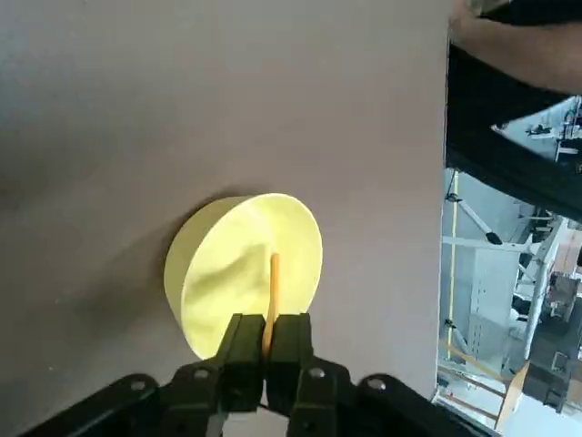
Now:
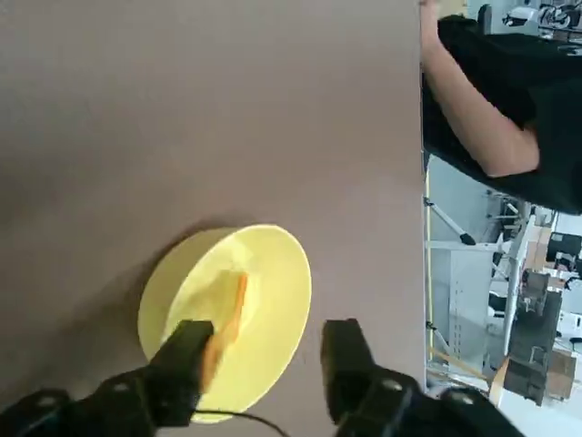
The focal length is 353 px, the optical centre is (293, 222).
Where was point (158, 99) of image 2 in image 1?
[188, 76]
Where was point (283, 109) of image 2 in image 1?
[304, 91]
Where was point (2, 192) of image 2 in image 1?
[52, 151]
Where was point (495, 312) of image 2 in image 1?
[518, 315]
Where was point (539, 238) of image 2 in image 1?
[572, 241]
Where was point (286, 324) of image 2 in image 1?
[296, 294]
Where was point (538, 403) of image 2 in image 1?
[558, 411]
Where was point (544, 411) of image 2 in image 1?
[565, 419]
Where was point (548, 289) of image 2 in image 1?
[577, 294]
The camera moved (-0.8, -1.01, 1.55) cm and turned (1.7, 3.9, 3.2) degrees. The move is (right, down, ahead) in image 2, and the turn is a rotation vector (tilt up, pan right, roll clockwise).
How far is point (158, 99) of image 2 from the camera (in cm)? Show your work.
Same point in image 1: (188, 76)
Lens distortion: small
Without the rotation = (188, 76) rotated by (-1.7, -3.9, -3.2) degrees = (155, 92)
Disparity in y = 92 - 99 = -7 px, too small to triangulate
Depth: about 18.9 cm
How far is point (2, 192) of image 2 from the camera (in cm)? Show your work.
Same point in image 1: (52, 151)
Lens distortion: small
Without the rotation = (52, 151) rotated by (-1.7, -3.9, -3.2) degrees = (13, 173)
Disparity in y = 173 - 192 = -19 px
Pixels from centre = 173 - 222 = -49 px
Depth = (focal length * move down - pixels from centre * move ahead) / disparity = (353 * (-1.01) - (-49) * 1.55) / (-19) = (-356.53 - (-75.95)) / (-19) = -280.58 / (-19) = 14.8 cm
